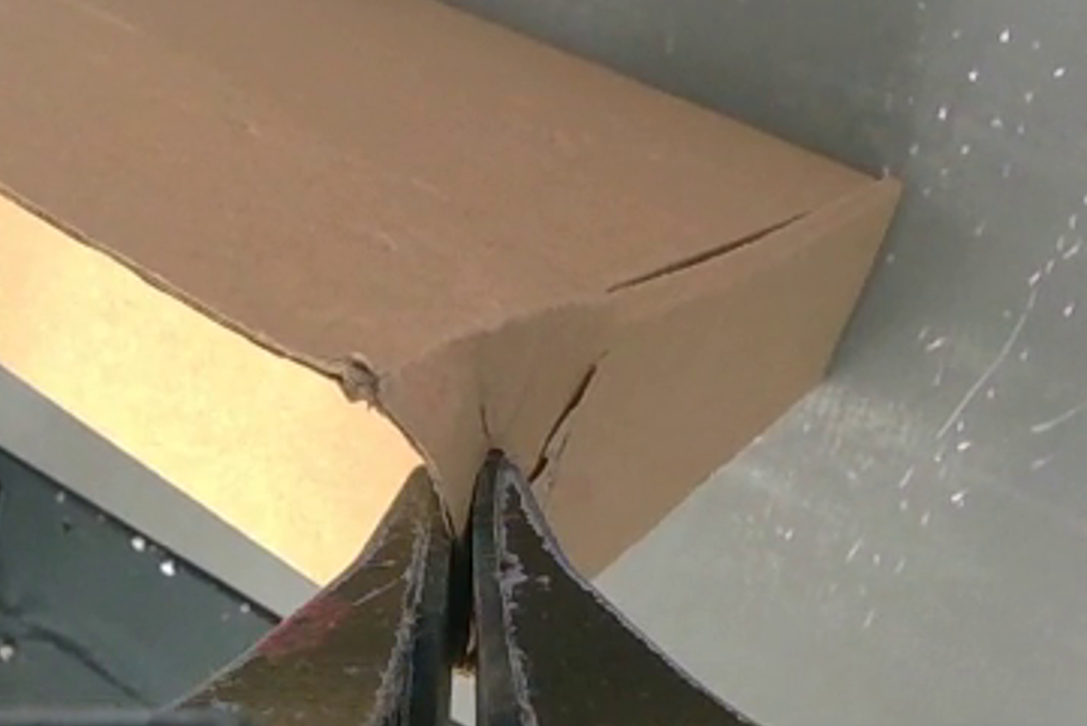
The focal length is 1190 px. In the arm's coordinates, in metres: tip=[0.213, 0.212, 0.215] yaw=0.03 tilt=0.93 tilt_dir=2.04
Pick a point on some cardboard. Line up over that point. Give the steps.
Cardboard: at (320, 236)
Spot straight below the gripper: (690, 407)
Error right in the picture ≈ -0.016 m
Error up in the picture ≈ 0.031 m
Picture right, in the arm's axes = (cos(yaw), sin(yaw)) = (cos(0.03), sin(0.03)) = (1.000, 0.030)
Picture up, in the arm's axes = (-sin(yaw), cos(yaw)) = (-0.030, 1.000)
Move = error right × picture right + error up × picture up = -0.016 × (1.000, 0.030) + 0.031 × (-0.030, 1.000) = (-0.017, 0.031) m
Target = tip + move = (0.213, 0.212) + (-0.017, 0.031) = (0.196, 0.243) m
Distance to move = √((-0.017)² + 0.031²) = 0.035 m
Lined up before moving (within 0.02 m)? 0.035 ≥ 0.02, so no
